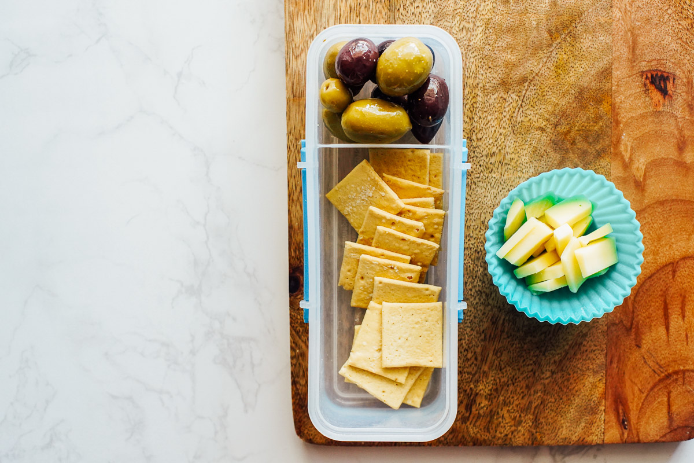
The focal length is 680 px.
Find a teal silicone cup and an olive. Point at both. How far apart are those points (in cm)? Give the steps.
Teal silicone cup: at (591, 289), depth ≈ 31.4 cm
Olive: at (375, 121), depth ≈ 29.3 cm
Gap in the image plane ≈ 12.5 cm
Depth gap = 31.4 − 29.3 = 2.1 cm
Total distance = √(gap in the image plane² + depth gap²) = √(12.5² + 2.1²) = 12.7 cm
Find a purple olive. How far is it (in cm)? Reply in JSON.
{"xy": [429, 102], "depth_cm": 29.7}
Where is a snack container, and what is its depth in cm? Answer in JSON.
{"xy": [333, 232], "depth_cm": 33.1}
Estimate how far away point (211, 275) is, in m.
0.358
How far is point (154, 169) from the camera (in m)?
0.358
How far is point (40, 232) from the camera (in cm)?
36.5
